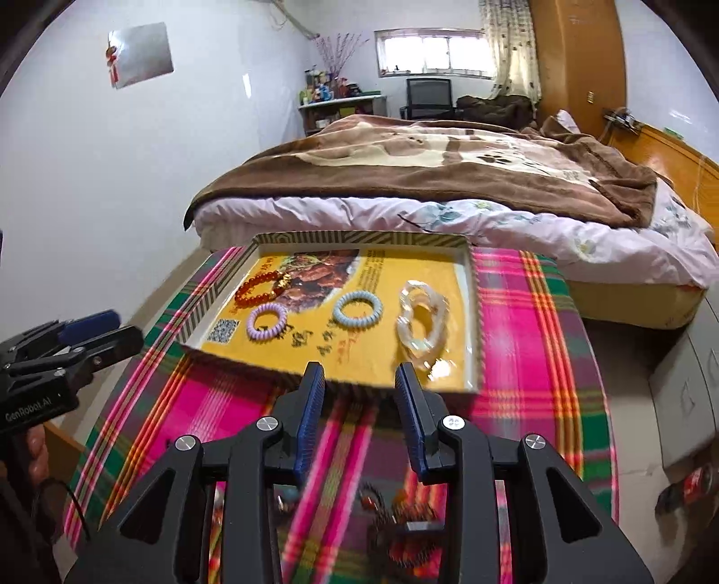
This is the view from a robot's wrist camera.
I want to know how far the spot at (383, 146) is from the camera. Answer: About 95.3 centimetres from the camera.
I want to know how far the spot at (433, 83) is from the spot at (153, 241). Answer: roughly 257.0 centimetres
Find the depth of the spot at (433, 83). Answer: 189.5 centimetres or so.
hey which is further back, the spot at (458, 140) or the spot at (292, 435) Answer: The spot at (458, 140) is deeper.
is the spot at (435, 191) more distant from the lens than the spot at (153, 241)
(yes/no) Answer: No.
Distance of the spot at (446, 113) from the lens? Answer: I'd say 202.7 centimetres.
